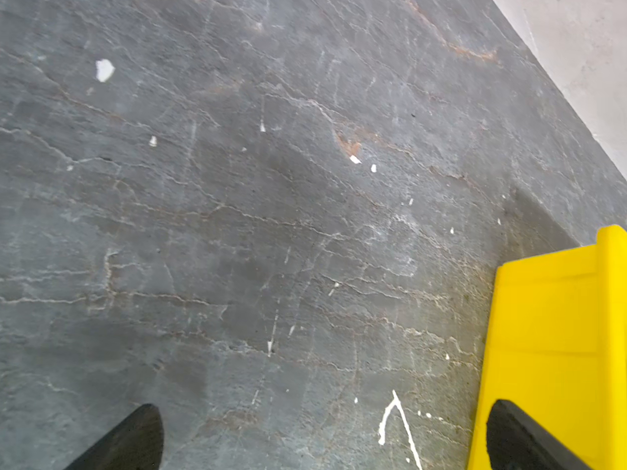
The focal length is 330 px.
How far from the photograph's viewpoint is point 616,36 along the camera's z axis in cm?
32.8

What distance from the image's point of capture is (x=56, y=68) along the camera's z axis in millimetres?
143

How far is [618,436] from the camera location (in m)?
0.14

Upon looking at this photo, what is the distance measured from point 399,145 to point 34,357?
0.698ft

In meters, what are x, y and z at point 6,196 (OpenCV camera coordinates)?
(-0.111, -0.013, 0.126)

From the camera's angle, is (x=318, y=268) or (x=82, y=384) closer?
(x=82, y=384)

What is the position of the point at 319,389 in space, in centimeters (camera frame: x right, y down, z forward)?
(0.3, 7.1, 16.1)

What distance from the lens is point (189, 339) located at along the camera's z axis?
0.464 feet

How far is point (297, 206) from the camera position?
0.18 m

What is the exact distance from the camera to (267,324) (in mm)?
158

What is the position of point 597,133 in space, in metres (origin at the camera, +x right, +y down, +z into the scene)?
(0.342, -0.113, 0.389)

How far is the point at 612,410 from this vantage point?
14.3 centimetres

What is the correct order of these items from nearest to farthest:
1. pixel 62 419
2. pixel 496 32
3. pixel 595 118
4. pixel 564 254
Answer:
pixel 62 419, pixel 564 254, pixel 496 32, pixel 595 118

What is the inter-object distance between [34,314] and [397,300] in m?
0.17

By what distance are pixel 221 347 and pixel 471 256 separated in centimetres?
18.0

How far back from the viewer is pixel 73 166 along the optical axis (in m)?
0.14

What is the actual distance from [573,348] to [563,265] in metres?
0.05

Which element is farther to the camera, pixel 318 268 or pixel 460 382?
pixel 460 382

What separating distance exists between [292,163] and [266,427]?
0.12 m

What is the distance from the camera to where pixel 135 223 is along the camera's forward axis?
143mm

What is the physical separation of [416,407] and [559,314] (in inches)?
3.78

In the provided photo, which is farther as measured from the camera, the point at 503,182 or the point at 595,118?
the point at 595,118

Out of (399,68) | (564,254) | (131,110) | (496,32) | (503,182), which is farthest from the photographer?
(496,32)
